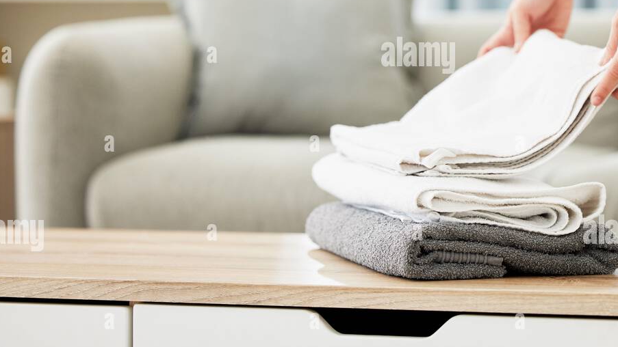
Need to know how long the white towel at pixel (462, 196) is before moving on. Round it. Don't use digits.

twenty-eight centimetres

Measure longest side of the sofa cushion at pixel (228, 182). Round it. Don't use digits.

seventy-seven centimetres

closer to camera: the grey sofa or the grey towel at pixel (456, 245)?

the grey towel

